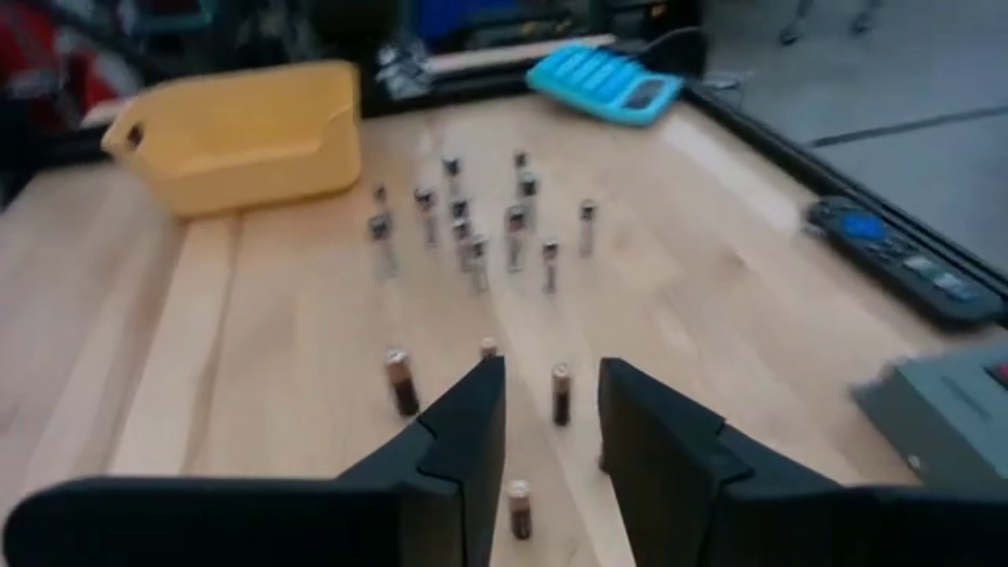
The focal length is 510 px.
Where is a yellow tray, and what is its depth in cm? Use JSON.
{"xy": [237, 140], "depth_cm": 51.7}
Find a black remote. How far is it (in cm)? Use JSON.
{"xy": [953, 300], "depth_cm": 31.1}
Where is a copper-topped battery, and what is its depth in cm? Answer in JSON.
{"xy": [397, 359], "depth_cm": 26.1}
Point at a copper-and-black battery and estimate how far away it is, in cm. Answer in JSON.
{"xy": [561, 372], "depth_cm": 25.7}
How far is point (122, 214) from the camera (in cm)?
47.5
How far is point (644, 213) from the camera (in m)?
0.431
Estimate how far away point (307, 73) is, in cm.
49.5
